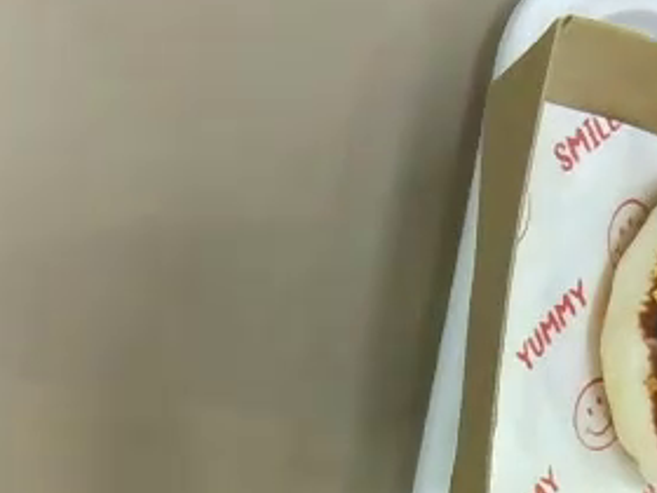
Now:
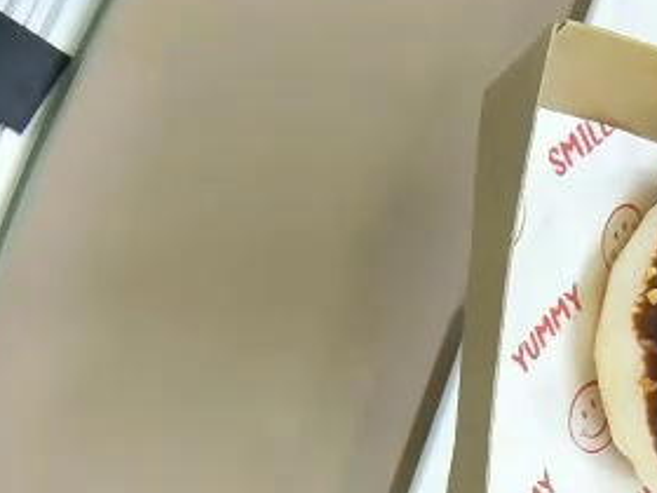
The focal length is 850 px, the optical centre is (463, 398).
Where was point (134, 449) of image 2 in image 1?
out of view
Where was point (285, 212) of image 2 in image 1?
out of view
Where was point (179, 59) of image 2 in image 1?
out of view
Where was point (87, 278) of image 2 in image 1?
out of view
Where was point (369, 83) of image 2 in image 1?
out of view
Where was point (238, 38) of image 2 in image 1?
out of view
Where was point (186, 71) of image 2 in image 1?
out of view
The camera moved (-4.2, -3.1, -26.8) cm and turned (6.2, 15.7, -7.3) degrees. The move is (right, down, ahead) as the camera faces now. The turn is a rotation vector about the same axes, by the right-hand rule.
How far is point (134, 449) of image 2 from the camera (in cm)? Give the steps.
In image 1: out of view, so can't triangulate
Depth ≈ 42.4 cm
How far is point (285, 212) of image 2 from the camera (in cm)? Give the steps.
In image 1: out of view, so can't triangulate
Depth ≈ 44.4 cm
